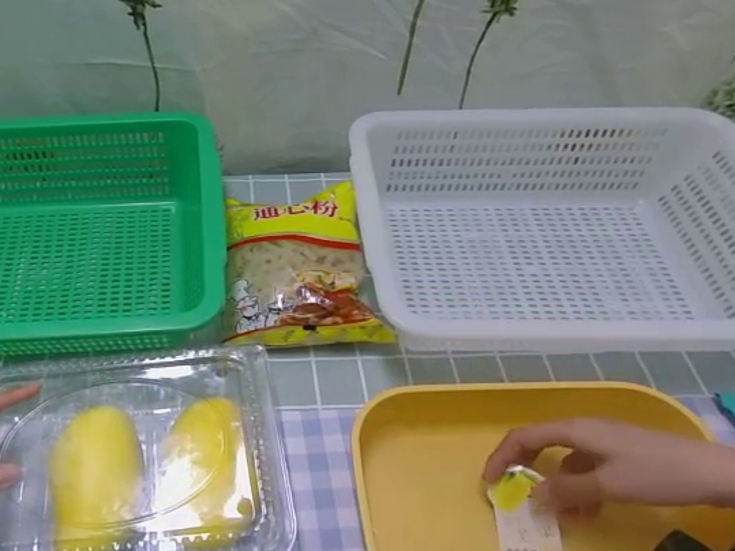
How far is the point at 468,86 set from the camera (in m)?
0.656

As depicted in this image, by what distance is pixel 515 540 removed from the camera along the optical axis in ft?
1.612

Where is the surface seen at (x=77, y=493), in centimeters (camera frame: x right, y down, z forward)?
(-19.7, 16.9, 41.6)

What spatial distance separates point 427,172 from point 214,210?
0.800 ft

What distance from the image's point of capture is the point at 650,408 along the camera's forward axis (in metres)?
0.515

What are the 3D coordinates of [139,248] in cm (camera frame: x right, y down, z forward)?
(-22.3, -2.9, 60.3)

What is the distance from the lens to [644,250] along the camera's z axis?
690mm

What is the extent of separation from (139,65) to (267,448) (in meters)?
0.409

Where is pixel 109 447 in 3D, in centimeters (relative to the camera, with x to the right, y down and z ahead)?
(-18.1, 13.8, 43.4)

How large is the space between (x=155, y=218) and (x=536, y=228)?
382 millimetres

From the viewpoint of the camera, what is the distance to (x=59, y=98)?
1.971 feet

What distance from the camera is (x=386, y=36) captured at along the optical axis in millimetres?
608

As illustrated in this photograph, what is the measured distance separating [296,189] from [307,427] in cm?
28.7

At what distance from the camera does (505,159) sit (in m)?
0.680

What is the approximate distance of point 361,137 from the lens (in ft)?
1.953

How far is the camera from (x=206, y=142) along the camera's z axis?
0.563 meters
